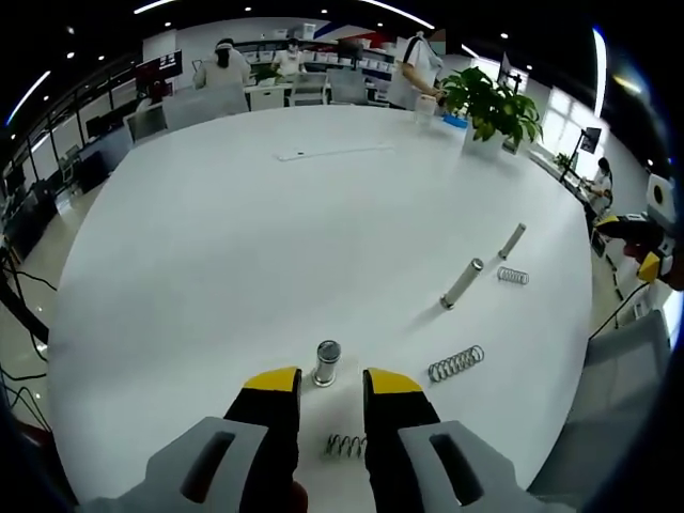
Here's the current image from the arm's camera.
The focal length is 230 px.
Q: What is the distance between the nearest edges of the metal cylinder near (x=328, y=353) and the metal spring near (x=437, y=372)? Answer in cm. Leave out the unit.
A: 7.2
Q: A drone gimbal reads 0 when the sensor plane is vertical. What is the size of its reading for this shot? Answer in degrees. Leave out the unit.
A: 46
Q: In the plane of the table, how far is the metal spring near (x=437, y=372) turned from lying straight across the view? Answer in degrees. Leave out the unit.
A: 15
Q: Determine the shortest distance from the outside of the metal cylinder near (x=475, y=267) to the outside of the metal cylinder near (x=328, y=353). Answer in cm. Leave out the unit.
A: 11.9
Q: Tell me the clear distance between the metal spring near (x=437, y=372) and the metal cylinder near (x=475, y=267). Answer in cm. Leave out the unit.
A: 4.4
